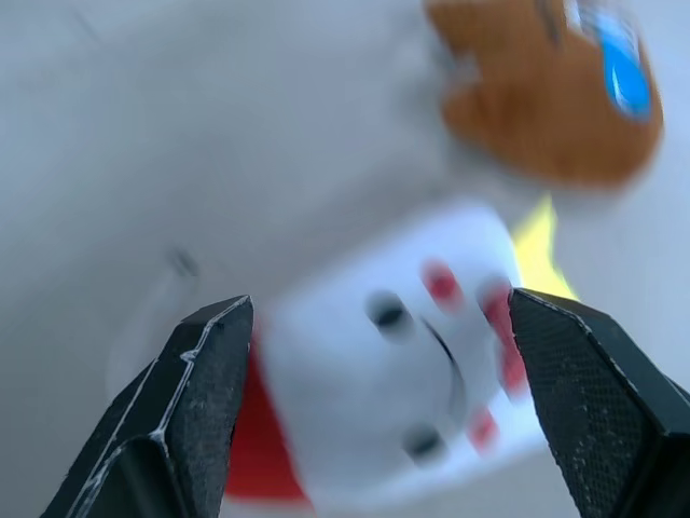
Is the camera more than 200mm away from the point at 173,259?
No
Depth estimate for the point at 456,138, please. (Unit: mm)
167mm
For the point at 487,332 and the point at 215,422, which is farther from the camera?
The point at 487,332
